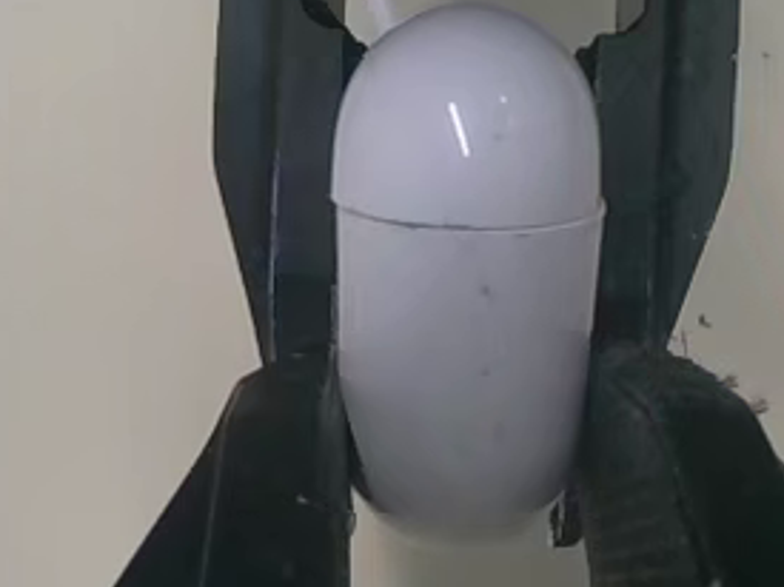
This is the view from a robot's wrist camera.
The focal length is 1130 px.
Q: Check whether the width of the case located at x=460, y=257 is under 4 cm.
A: yes
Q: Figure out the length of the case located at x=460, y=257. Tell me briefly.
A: Somewhere around 4.2 cm.
